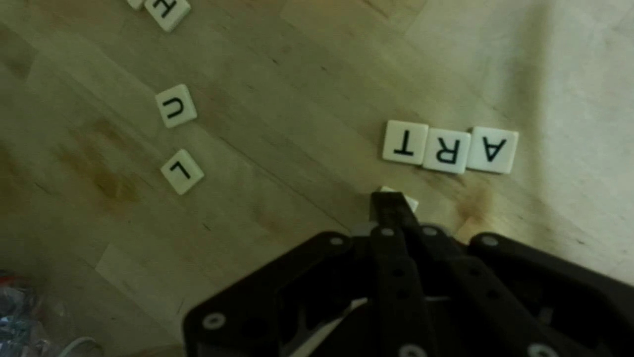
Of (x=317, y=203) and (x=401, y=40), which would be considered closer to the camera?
(x=401, y=40)

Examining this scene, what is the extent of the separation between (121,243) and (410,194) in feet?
0.57

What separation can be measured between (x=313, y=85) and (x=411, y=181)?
2.64 inches

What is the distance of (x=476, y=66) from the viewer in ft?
0.53

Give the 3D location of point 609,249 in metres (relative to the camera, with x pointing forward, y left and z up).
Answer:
(0.160, -0.127, -0.030)

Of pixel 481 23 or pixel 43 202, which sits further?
pixel 43 202

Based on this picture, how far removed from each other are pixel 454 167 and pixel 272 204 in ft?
0.30

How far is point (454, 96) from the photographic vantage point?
165 millimetres

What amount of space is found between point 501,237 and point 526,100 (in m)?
0.07

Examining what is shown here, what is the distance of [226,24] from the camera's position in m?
0.18

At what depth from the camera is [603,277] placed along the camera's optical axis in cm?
10.1

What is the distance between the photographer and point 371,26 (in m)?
0.17

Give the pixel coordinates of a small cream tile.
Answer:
(411, 203)

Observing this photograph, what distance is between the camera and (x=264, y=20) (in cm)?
18.0

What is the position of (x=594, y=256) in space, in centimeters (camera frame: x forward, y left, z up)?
(16.2, -12.2, -3.4)

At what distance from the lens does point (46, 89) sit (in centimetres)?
21.6

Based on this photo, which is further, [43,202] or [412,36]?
[43,202]

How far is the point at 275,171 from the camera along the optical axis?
19.0 cm
